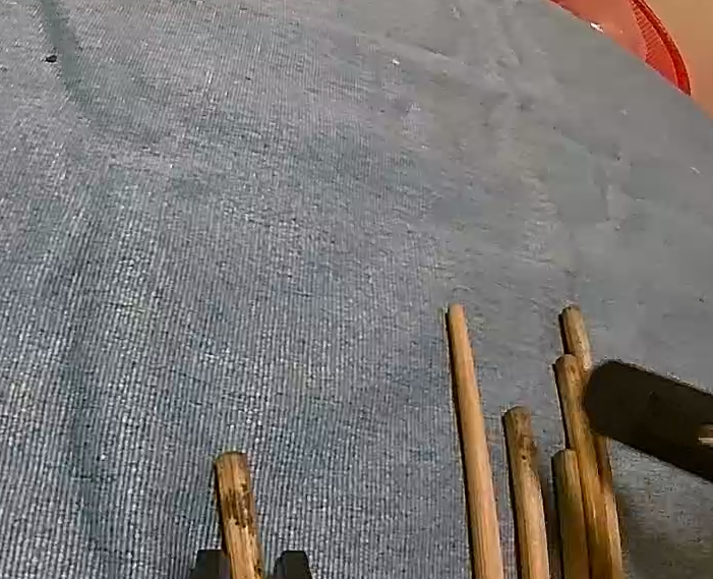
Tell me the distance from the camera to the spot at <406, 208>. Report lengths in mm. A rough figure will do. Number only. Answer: 203
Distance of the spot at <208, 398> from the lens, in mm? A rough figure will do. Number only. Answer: 137
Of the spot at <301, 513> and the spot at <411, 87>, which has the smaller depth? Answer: spot at <301, 513>
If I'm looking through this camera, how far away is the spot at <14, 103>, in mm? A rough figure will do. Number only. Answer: 156
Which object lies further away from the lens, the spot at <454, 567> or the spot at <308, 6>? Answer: spot at <308, 6>
